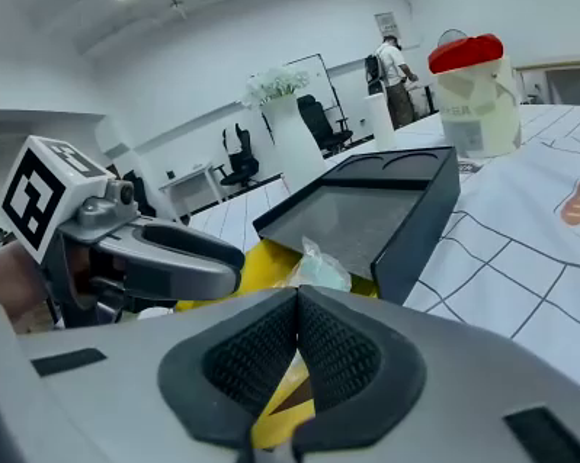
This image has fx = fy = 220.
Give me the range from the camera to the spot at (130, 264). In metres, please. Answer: 0.14 m
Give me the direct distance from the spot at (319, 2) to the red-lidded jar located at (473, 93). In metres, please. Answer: 4.04 m
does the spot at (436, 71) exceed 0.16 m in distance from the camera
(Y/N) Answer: Y
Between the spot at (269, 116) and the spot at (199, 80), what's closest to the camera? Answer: The spot at (269, 116)
